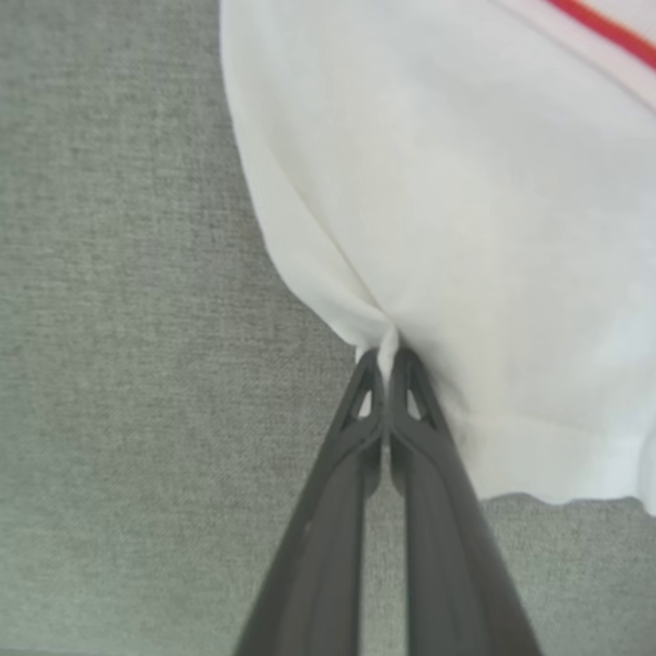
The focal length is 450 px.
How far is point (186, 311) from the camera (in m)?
0.090
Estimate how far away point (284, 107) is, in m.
0.079
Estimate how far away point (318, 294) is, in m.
0.087
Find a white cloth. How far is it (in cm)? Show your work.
Position in the image: (498, 220)
Endpoints: (364, 348), (635, 99)
Apparent size = sqrt((635 - 364)**2 + (348 - 99)**2) = 368 px
True size ~ 6.7 cm
Depth = focal length * true size / apparent size = 450 * 6.7 / 368 = 8.2 cm
